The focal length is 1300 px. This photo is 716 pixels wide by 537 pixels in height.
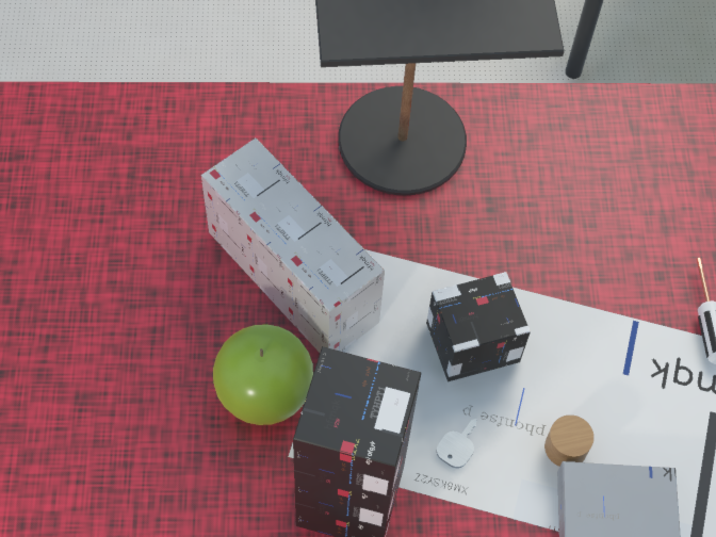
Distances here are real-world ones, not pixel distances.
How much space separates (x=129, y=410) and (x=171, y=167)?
23.9cm

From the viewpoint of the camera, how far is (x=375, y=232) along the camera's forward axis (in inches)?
45.67

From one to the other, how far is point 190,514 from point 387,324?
0.23 metres

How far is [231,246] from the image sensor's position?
112.2 centimetres

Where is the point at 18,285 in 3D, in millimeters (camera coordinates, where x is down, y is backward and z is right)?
(14, -1124, -295)

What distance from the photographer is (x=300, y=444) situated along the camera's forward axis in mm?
863

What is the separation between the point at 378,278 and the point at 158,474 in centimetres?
23.9

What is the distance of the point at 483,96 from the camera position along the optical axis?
1.23 m

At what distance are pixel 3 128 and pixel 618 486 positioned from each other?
63.9cm

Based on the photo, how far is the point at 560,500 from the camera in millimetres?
1033

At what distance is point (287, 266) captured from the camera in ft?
3.38

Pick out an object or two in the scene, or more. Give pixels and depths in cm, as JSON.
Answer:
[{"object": "box", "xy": [477, 326], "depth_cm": 104.9}, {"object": "key", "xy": [456, 446], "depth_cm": 106.2}]

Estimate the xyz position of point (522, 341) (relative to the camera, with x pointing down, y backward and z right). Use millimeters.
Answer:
(60, -1062, 135)

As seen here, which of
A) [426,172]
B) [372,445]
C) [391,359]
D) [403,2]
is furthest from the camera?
[426,172]

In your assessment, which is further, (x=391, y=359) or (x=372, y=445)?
(x=391, y=359)

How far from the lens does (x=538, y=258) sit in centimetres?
115.3

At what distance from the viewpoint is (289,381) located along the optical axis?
101.8 centimetres
